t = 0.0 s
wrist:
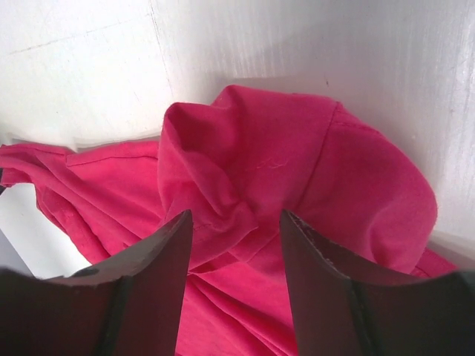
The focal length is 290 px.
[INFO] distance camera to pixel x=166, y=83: 0.195 m
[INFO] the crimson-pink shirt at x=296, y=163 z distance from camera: 0.140 m
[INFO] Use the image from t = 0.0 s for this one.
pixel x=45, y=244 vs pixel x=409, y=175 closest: pixel x=409, y=175
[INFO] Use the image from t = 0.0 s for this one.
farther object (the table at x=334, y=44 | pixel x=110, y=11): pixel x=110, y=11
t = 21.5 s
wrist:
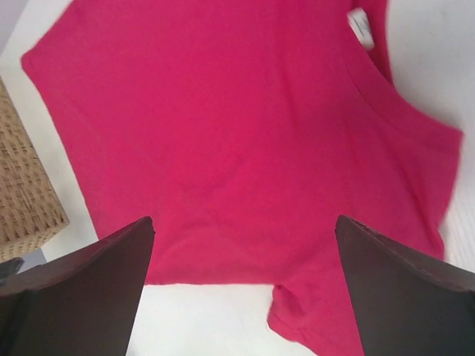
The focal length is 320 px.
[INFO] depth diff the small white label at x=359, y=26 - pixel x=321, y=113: -0.042 m
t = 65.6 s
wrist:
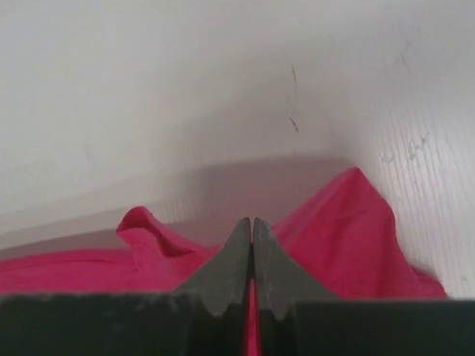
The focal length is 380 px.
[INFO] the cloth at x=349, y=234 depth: 0.305 m
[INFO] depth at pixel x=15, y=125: 0.438 m
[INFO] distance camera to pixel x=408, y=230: 0.308 m
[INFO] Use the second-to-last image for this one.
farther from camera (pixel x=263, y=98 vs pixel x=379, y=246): pixel x=263, y=98
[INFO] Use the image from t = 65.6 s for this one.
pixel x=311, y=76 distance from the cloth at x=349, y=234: 0.141 m
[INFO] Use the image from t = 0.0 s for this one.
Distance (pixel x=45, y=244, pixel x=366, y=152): 0.586 m
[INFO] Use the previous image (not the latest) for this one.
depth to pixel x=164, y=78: 0.389 m
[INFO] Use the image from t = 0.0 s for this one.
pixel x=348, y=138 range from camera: 0.131 m
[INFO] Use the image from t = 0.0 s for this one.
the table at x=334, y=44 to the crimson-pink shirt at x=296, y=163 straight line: 0.058 m
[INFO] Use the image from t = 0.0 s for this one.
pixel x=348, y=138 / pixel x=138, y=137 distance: 0.171 m
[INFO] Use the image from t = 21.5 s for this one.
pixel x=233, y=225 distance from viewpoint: 0.380 m
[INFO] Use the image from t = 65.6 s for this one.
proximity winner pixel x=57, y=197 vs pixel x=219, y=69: pixel x=219, y=69
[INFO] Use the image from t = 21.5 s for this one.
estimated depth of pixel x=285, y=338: 0.365 m
